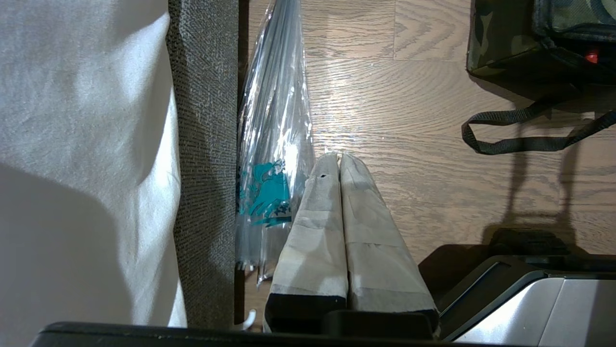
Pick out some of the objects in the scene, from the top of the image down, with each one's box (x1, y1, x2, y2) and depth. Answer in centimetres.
- white cloth: [0, 0, 186, 347], 16.8 cm
- camouflage bag: [462, 0, 616, 155], 43.2 cm
- clear plastic bag: [236, 0, 315, 284], 49.7 cm
- gray fabric sofa: [167, 0, 238, 329], 30.9 cm

